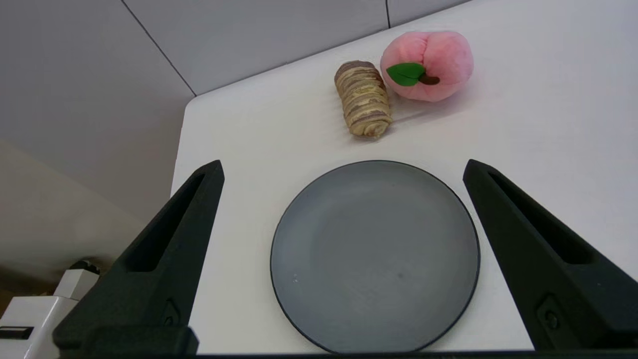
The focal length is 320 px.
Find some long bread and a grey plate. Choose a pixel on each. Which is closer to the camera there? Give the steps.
Long bread: pixel (362, 98), depth ≈ 44.7 cm
Grey plate: pixel (375, 254), depth ≈ 35.7 cm
Depths: 35.7 < 44.7
Closer: grey plate
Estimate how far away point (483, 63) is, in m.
0.477
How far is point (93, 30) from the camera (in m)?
0.517
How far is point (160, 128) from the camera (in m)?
0.704
